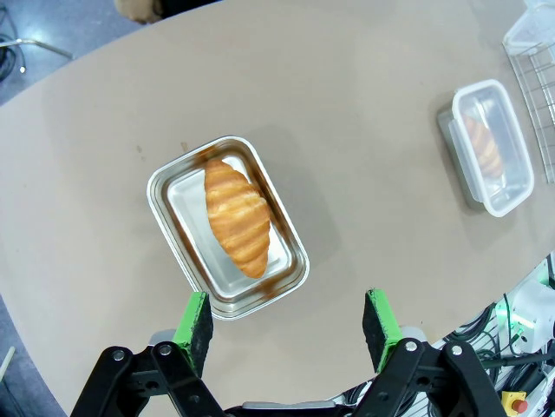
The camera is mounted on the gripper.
Q1. Give the depth of the point at (x=120, y=202) relative to the camera. No need to be exact. Don't use digits.
A1. three hundred sixty-two millimetres

Q2. What's the depth of the golden croissant at pixel (x=238, y=217) in this frame? No need to be exact. Don't use digits.
A2. three hundred thirty-seven millimetres

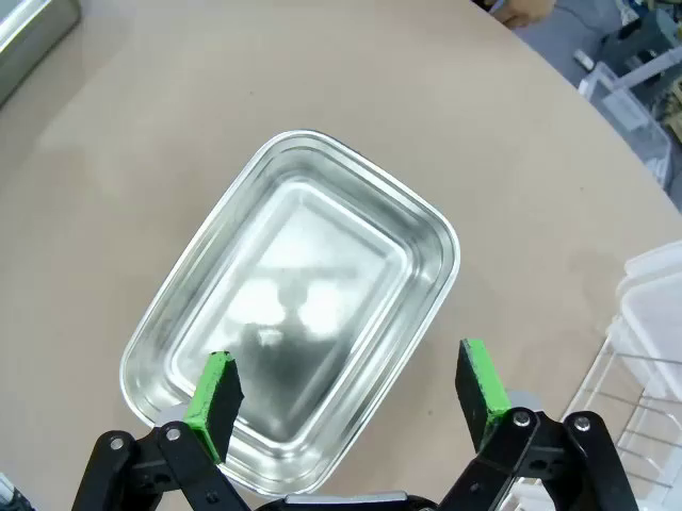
Q3. Give the depth of the point at (x=286, y=237) relative to the camera. No need to be exact. Don't use digits.
A3. two hundred fifty millimetres

Q4. What's the depth of the point at (x=645, y=163) in this frame? No need to be exact. Don't use digits.
A4. one thousand two hundred thirty-six millimetres

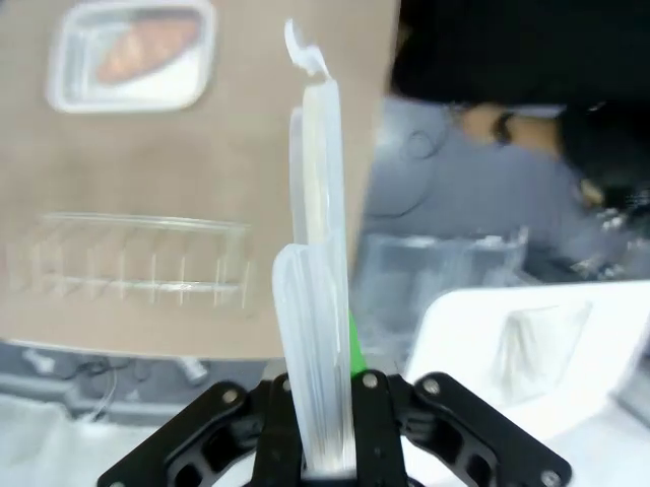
Q5. Give the depth of the point at (x=642, y=289) relative to the camera. No need to be exact. Don't use digits.
A5. eight hundred ninety-two millimetres

Q6. What's the depth of the point at (x=330, y=408) in this frame? No need to be exact. Don't use digits.
A6. eighty-nine millimetres

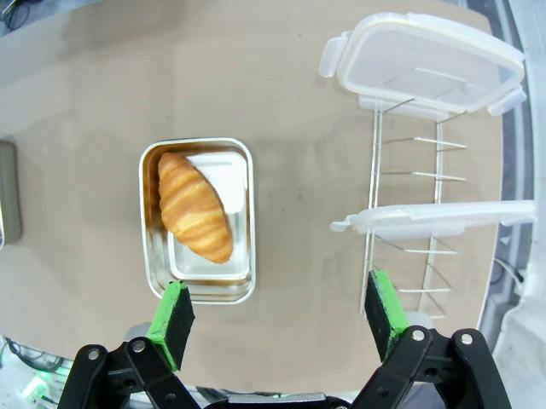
Q7. Give the depth of the croissant at pixel (x=194, y=207) relative to the camera. No need to be exact. Don't use digits.
A7. three hundred thirty-six millimetres

Q8. What's the depth of the point at (x=524, y=169) in this frame? No need to be exact. Don't use digits.
A8. one thousand two hundred two millimetres

